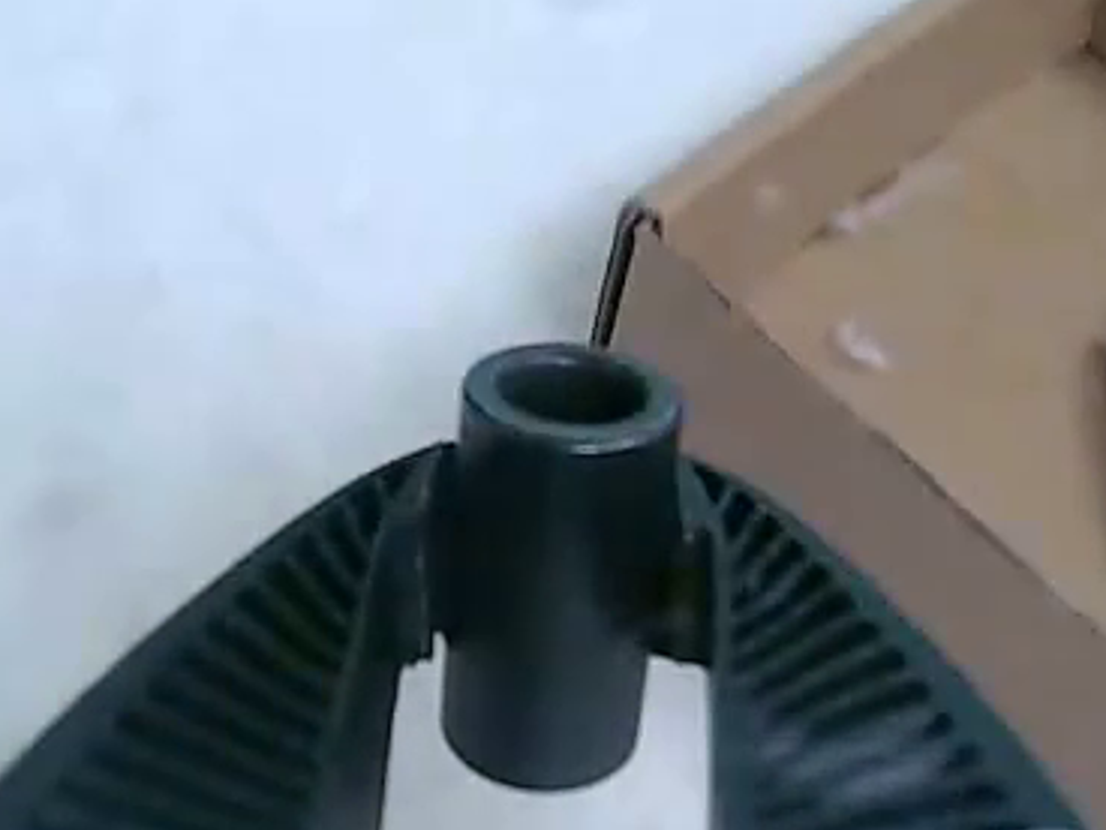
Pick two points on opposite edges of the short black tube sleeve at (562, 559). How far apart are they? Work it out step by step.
Physical span ≈ 4.3 cm
Edge pixels: (539, 344), (587, 786)
Span in pixels = √((587 - 539)² + (786 - 344)²) = 445 px
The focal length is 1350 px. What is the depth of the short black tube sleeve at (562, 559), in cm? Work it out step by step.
Depth = focal length · physical span / span in pixels = 1350 · 4.3 / 445 = 13.0 cm
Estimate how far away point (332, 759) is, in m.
0.091
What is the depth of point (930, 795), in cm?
8.6
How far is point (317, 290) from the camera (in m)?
0.232
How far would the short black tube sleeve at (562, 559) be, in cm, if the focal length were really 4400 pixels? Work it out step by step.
Depth = focal length · physical span / span in pixels = 4400 · 4.3 / 445 = 42.5 cm
